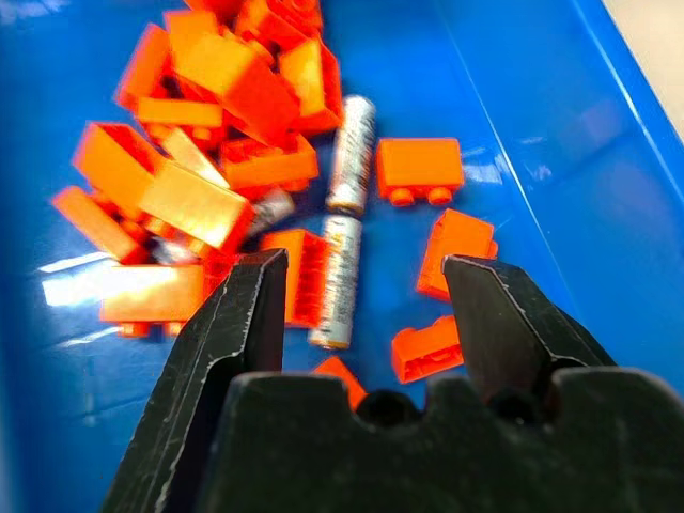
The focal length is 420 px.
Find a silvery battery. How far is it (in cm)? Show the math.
Pixel: (343, 229)
Edges: (328, 347), (346, 216)
Size in the image = sqrt((346 - 328)^2 + (347 - 216)^2) = 132 px
Real size ≈ 4.7 cm
Distance = focal length * real size / size in the image = 420 * 4.7 / 132 = 15.0 cm
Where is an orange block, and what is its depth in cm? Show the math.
Pixel: (417, 168)
Edges: (377, 172), (463, 172)
Size in the image = 463 - 377 = 86 px
Real size ≈ 3.2 cm
Distance = focal length * real size / size in the image = 420 * 3.2 / 86 = 15.6 cm
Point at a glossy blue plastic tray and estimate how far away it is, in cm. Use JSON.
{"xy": [573, 155], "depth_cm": 14.6}
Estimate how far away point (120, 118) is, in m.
0.164
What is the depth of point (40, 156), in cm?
15.6
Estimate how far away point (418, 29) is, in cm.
19.3
